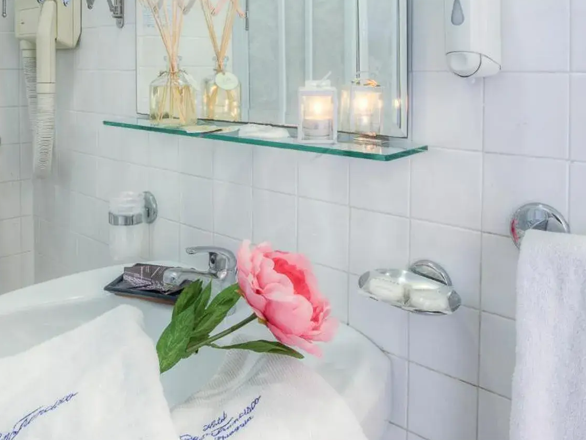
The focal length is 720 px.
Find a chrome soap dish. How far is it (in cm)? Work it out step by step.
Position in the image: (413, 287)
Opposite edges: (358, 280), (459, 296)
Span in the image = sqrt((459 - 358)^2 + (296 - 280)^2) = 102 px
Real span: about 12.6 cm
Distance from the camera = focal length * real span / span in the image = 720 * 12.6 / 102 = 88.9 cm
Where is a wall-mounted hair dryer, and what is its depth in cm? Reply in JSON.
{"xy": [45, 43], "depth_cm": 150.9}
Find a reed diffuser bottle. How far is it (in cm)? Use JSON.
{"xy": [170, 31], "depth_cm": 129.6}
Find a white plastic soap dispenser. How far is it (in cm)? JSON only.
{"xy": [472, 15], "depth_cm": 85.7}
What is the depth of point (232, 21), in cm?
119.8
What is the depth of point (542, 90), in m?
0.858
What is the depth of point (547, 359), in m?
0.794
